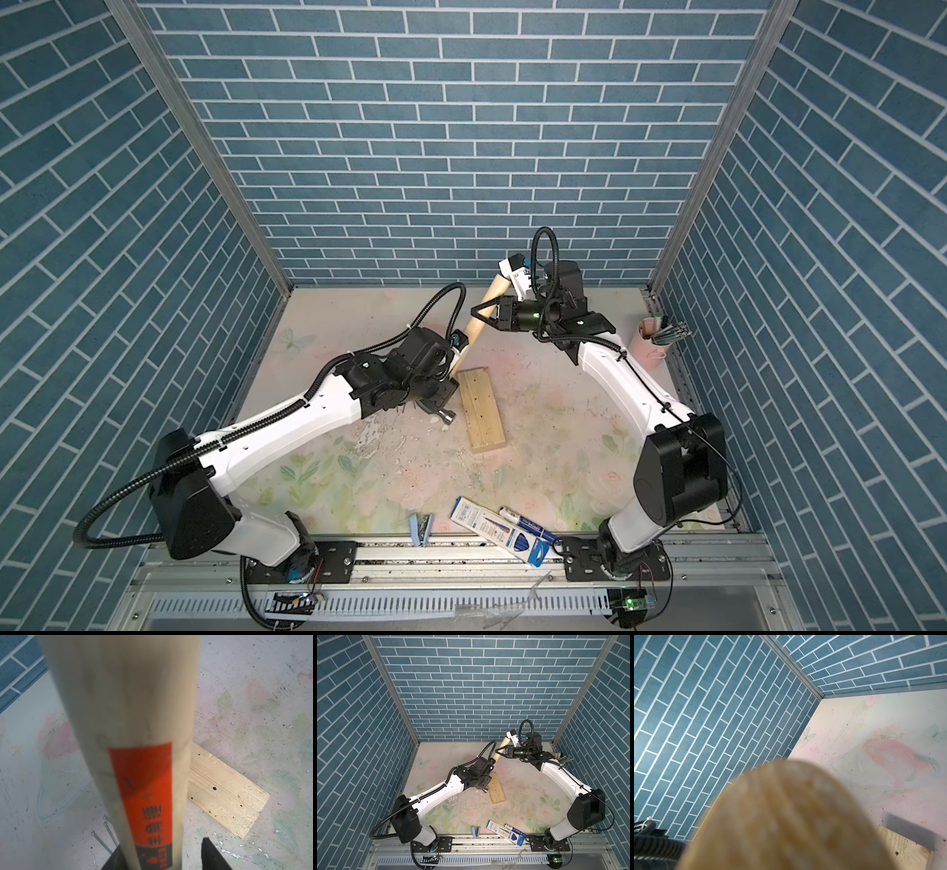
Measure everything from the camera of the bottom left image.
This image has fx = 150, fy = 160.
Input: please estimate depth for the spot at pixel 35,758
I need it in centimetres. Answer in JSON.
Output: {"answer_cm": 34.3}
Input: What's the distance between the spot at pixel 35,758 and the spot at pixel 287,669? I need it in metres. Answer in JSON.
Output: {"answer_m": 0.559}
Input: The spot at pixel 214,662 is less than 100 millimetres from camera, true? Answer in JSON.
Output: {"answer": false}
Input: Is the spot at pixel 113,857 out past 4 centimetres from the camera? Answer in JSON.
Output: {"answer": true}
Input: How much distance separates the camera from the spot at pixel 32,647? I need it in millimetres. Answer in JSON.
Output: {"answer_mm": 367}
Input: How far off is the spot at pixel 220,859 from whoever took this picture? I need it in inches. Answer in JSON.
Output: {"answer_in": 2.8}
